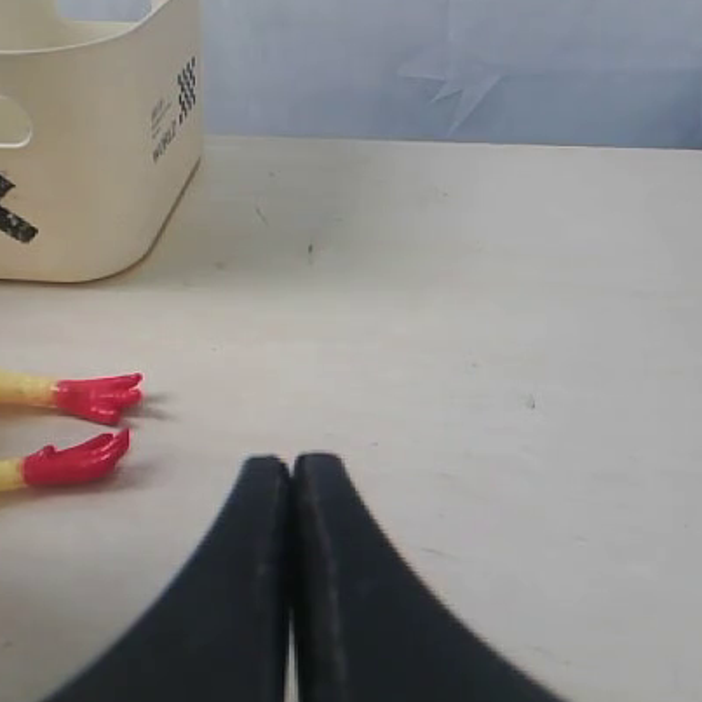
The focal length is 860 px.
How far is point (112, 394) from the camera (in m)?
0.408
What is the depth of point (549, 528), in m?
0.347
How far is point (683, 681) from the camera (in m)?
0.292
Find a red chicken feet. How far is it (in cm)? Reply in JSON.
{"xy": [87, 462], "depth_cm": 36.6}
